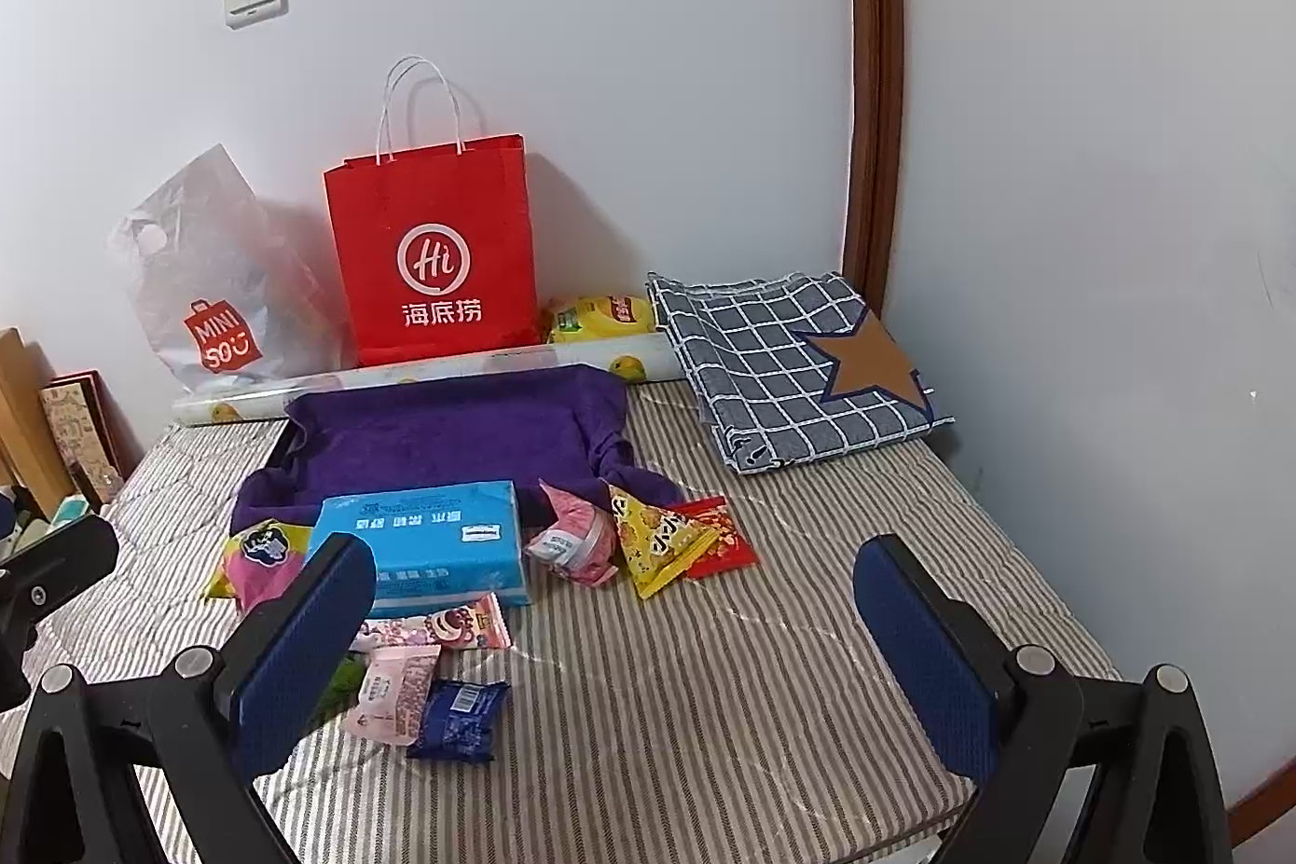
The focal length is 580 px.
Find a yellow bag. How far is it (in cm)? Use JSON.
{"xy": [659, 541], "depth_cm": 40.0}
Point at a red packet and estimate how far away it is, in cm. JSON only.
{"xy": [731, 553], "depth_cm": 41.3}
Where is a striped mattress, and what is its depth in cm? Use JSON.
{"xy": [706, 747], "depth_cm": 28.5}
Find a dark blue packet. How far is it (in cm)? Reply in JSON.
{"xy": [462, 713], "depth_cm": 29.0}
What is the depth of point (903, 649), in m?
0.086
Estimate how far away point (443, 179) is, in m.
0.571
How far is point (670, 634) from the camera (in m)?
0.362
